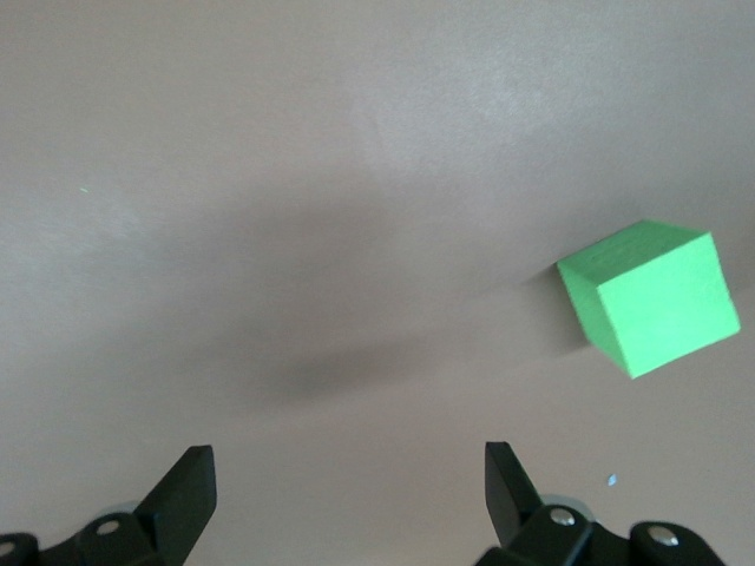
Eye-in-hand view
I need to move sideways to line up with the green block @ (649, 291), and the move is 15.3cm to the right.
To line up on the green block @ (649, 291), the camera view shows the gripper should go up.
